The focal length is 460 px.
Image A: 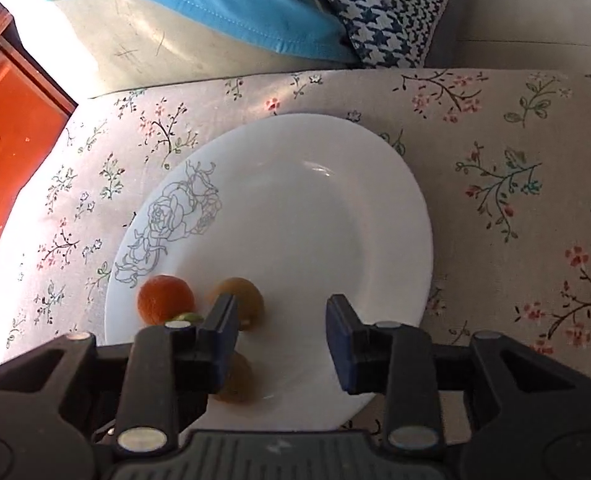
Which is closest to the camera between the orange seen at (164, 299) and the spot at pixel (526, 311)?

The spot at pixel (526, 311).

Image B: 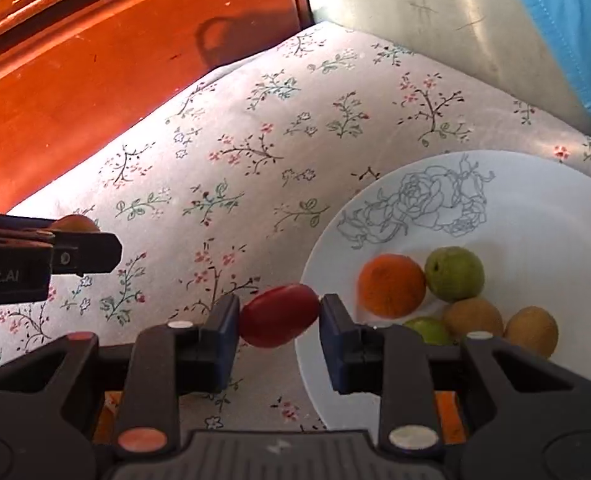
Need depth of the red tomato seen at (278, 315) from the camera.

14.1 centimetres.

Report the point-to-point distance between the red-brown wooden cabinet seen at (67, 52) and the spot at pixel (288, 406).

31.7 centimetres.

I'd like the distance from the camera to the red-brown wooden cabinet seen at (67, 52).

32.4 centimetres.

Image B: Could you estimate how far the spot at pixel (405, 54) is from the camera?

36.2 centimetres.

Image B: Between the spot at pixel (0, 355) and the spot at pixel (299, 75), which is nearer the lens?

The spot at pixel (0, 355).

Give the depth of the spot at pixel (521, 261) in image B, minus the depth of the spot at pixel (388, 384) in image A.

15.5 centimetres.

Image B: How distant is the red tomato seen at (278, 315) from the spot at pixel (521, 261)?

15.7 centimetres.

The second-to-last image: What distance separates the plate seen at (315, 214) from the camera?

25.6 centimetres.

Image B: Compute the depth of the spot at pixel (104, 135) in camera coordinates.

39.0 centimetres.

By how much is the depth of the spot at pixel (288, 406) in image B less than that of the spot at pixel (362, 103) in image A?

6.1 centimetres.

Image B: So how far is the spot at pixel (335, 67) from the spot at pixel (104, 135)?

21.9 centimetres.

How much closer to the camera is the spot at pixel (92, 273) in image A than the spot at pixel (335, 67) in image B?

5.3 centimetres.

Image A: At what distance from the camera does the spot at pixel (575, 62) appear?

62.4 centimetres.

